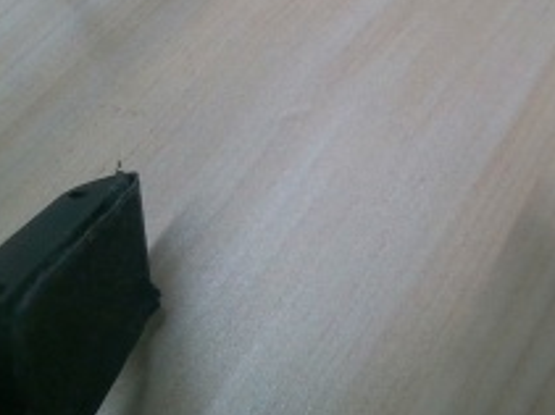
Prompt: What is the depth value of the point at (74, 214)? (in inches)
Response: ~3.0 in

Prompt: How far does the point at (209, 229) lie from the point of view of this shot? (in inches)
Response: ~4.5 in

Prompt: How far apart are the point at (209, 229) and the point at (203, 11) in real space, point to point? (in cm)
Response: ~5.8 cm

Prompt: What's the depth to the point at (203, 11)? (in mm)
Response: ~139 mm

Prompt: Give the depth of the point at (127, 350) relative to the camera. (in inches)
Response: ~3.4 in

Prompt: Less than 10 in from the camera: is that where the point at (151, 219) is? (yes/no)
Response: yes

